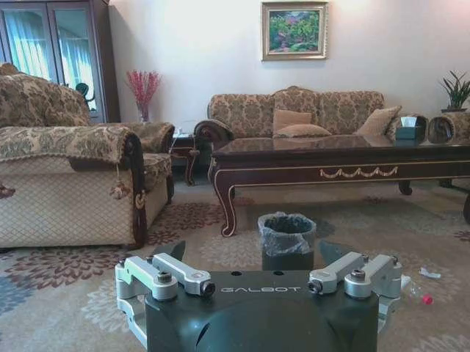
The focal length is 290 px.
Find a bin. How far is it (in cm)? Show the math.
Position in the image: (286, 240)
Opposite edges: (261, 241), (313, 241)
Span in pixels = 313 − 261 = 52 px
Actual span ≈ 20.4 cm
Depth = focal length × actual span / span in pixels = 290 × 20.4 / 52 = 113.8 cm
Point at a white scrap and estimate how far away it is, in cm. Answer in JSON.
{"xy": [427, 273], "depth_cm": 125.1}
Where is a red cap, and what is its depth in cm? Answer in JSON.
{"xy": [427, 300], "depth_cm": 104.4}
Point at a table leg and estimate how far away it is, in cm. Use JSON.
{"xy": [227, 210], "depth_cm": 169.8}
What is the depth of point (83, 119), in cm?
204.9
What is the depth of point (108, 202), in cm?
148.3
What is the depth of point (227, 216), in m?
1.70
